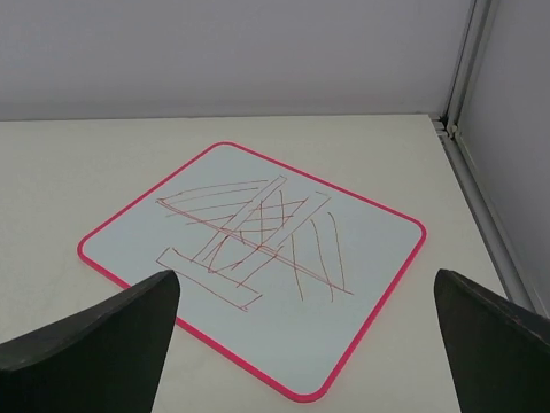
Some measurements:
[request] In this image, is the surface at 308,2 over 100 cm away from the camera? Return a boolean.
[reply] False
